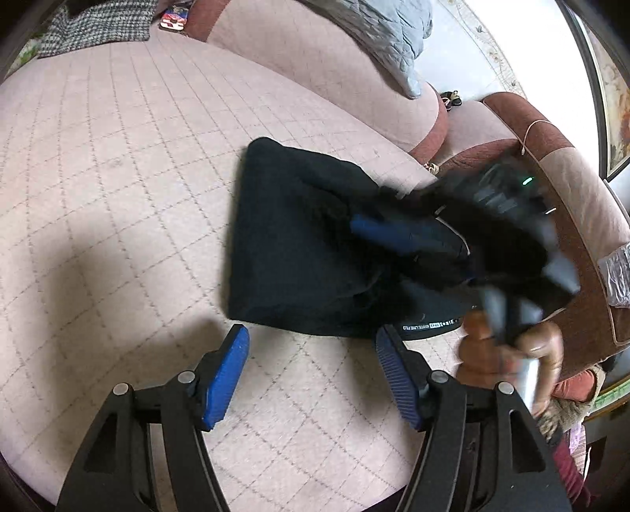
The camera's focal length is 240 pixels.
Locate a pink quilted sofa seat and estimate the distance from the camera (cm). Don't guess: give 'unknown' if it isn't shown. (117, 177), 13.4 centimetres
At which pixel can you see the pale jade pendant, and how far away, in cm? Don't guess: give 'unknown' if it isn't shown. unknown
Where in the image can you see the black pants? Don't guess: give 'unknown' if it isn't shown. (299, 244)
